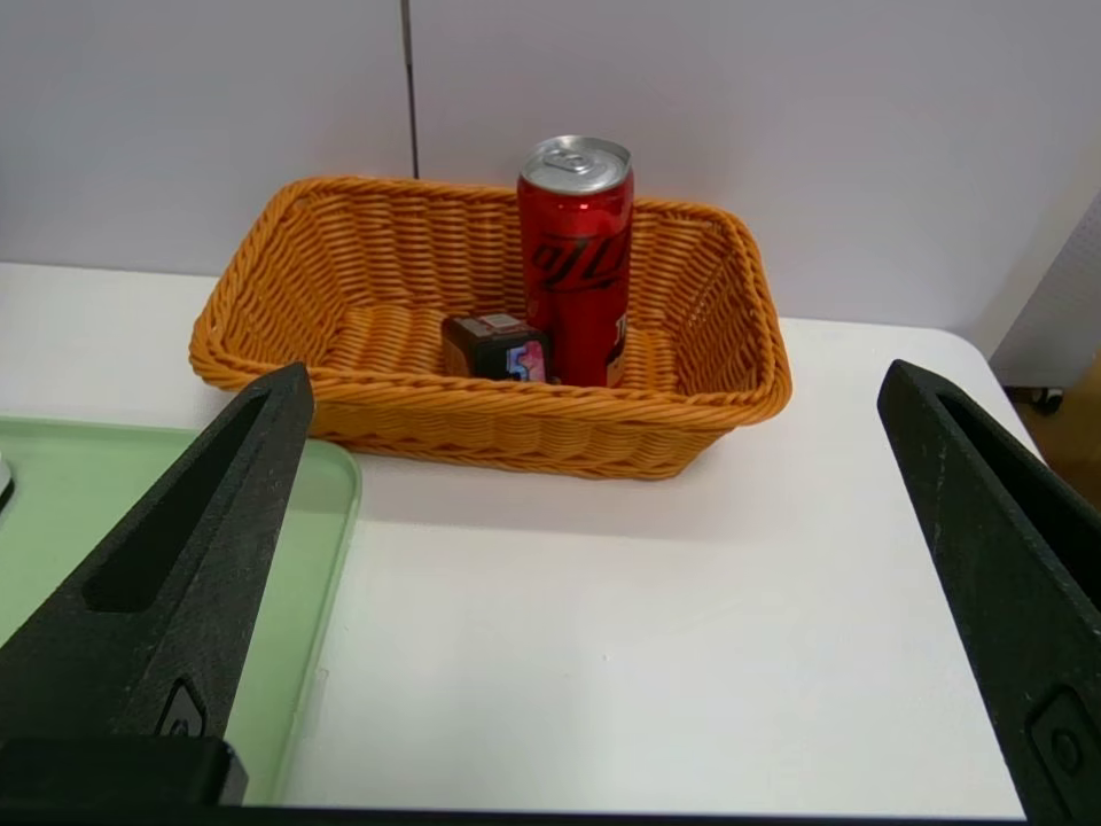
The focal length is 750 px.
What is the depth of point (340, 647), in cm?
34.2
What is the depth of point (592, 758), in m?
0.31
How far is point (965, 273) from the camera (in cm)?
51.5
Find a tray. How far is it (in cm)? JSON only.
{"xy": [87, 466], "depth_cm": 40.8}
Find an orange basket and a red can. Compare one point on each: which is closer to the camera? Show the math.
Orange basket: at (372, 256), depth ~ 49.5 cm
Red can: at (576, 179), depth ~ 34.5 cm
Comparison: 34.5 < 49.5
Closer to the camera: red can
